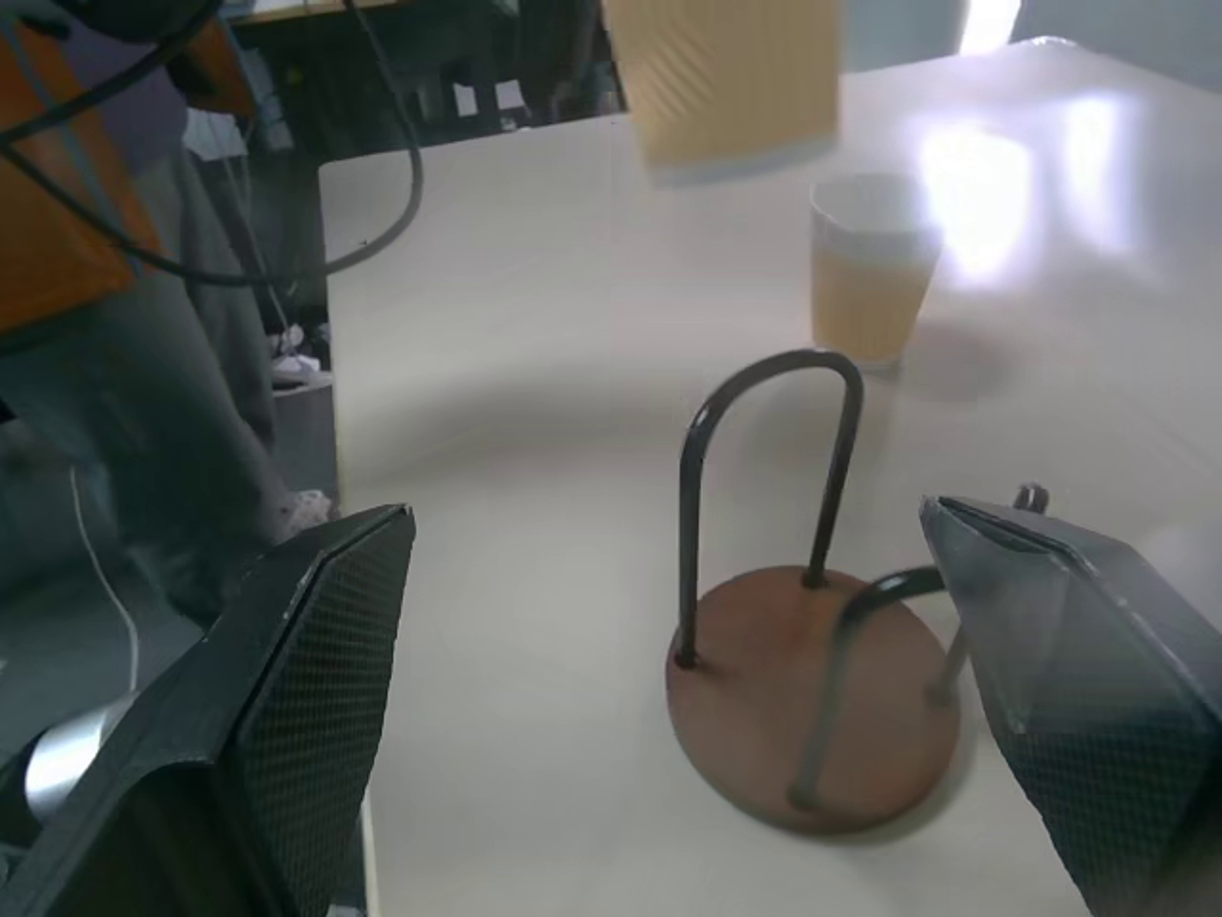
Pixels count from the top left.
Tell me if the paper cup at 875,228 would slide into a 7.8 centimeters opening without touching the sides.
Yes
